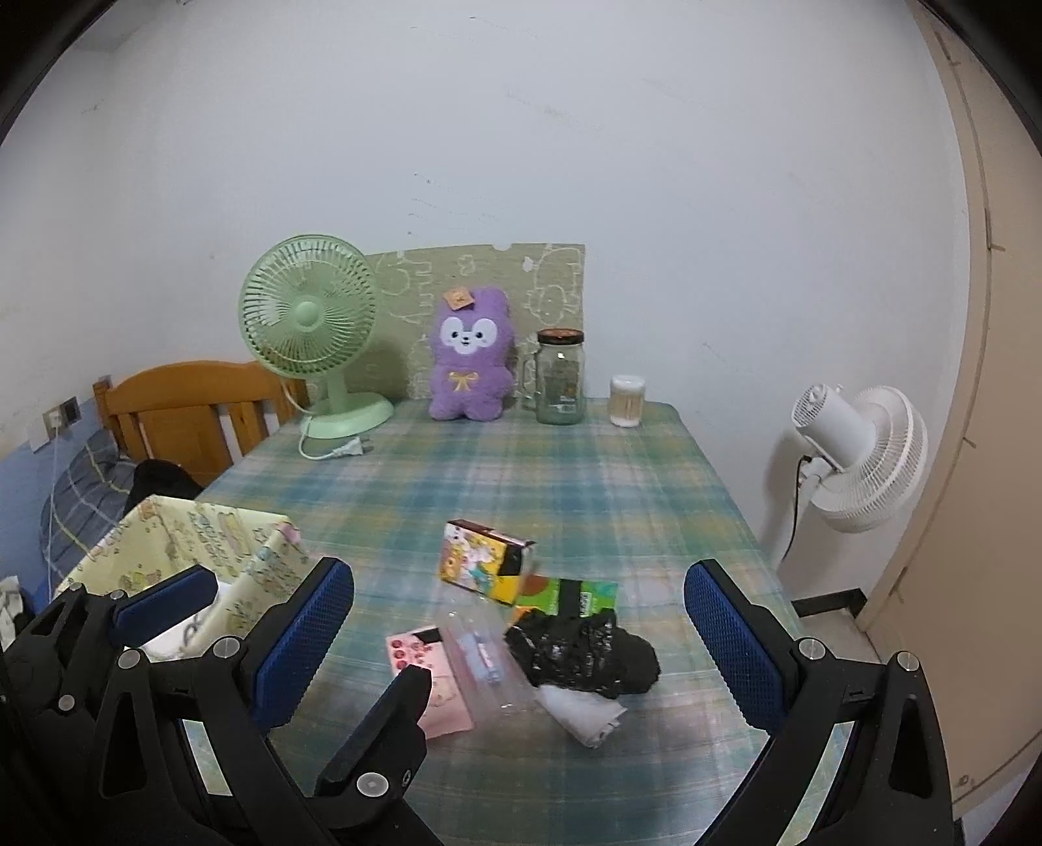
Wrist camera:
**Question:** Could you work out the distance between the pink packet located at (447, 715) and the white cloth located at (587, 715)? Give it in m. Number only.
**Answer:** 0.088

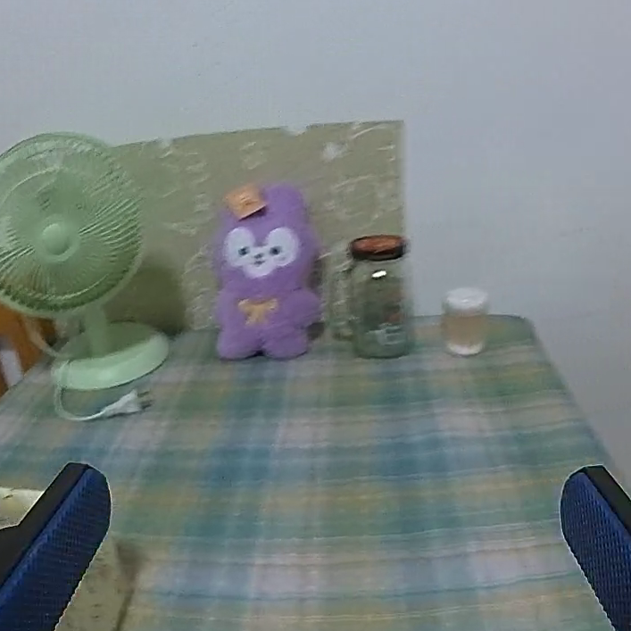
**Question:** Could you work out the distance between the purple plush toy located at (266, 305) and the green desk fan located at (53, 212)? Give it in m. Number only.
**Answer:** 0.281

